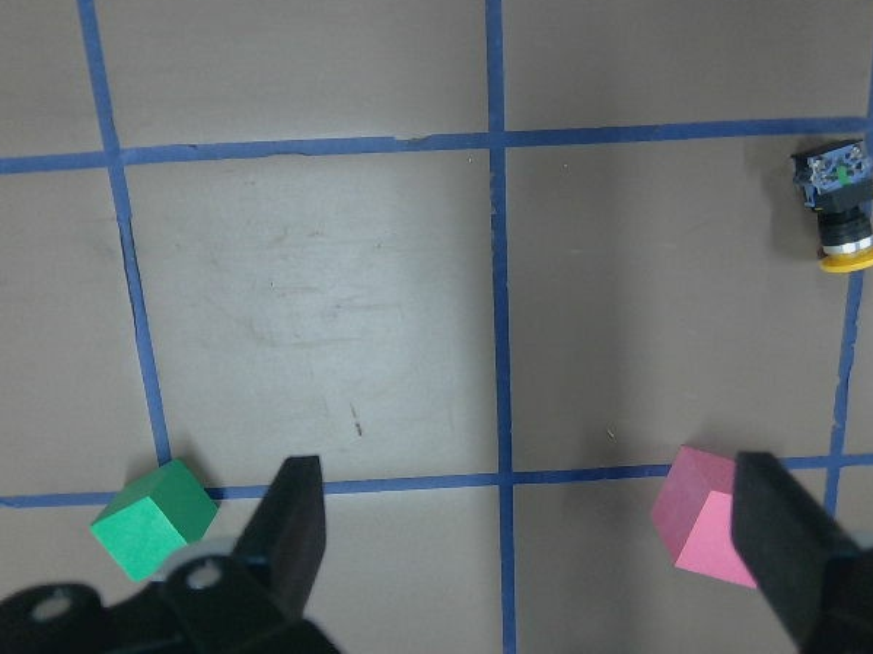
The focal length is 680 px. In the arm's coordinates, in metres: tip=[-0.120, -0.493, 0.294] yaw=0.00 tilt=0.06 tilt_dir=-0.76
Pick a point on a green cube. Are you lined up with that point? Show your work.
Green cube: pixel (163, 511)
Where the gripper would land: (486, 251)
Error right in the image ≈ -0.213 m
Error up in the image ≈ -0.159 m
Image right, in the arm's axes = (cos(yaw), sin(yaw)) = (cos(0.00), sin(0.00)) = (1.000, 0.000)
Image up, in the arm's axes = (-sin(yaw), cos(yaw)) = (0.000, 1.000)
Move = error right × image right + error up × image up = -0.213 × (1.000, 0.000) + (-0.159) × (0.000, 1.000) = (-0.213, -0.159) m
New position = tip + move = (-0.120, -0.493) + (-0.213, -0.159) = (-0.333, -0.652) m
Distance to move = √((-0.213)² + (-0.159)²) = 0.266 m
Lined up (within 0.02 m)? 0.266 ≥ 0.02, so no
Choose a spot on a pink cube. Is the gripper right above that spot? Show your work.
Pink cube: pixel (691, 514)
Where the gripper would land: (486, 251)
Error right in the image ≈ 0.130 m
Error up in the image ≈ -0.169 m
Image right, in the arm's axes = (cos(yaw), sin(yaw)) = (cos(0.00), sin(0.00)) = (1.000, 0.000)
Image up, in the arm's axes = (-sin(yaw), cos(yaw)) = (0.000, 1.000)
Move = error right × image right + error up × image up = 0.130 × (1.000, 0.000) + (-0.169) × (0.000, 1.000) = (0.130, -0.169) m
New position = tip + move = (-0.120, -0.493) + (0.130, -0.169) = (0.010, -0.662) m
Distance to move = √(0.130² + (-0.169)²) = 0.213 m
Lined up (within 0.02 m)? 0.213 ≥ 0.02, so no
